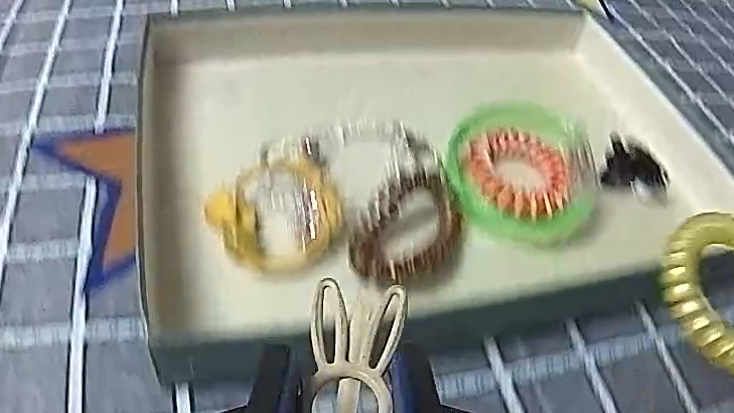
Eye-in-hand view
(1) If the two objects were actually the same size, which would look bigger in the image, the brown scrunchie or the cream bunny-ear hair clip?
Solution: The cream bunny-ear hair clip.
(2) Which way, right or left in the image, would the brown scrunchie be shoved if the yellow elastic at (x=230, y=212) were pushed straight into it?
Solution: Right.
(3) If you rotated this photo by 180 degrees, would the cream bunny-ear hair clip be the lower of the two, compared with the yellow elastic?
Solution: No.
(4) In the camera's view, which way would the yellow elastic need to slide to line up with the cream bunny-ear hair clip: right or left?
Solution: Right.
(5) Which direction should the cream bunny-ear hair clip be pushed, toward the camera or away from the camera, so it ends up the same distance from the lens as the yellow elastic?
Solution: Away from the camera.
(6) Suppose you tipped the photo onto its side so its top edge faced right. Which of the cream bunny-ear hair clip or the yellow elastic would sit nearer the left edge?
Solution: The cream bunny-ear hair clip.
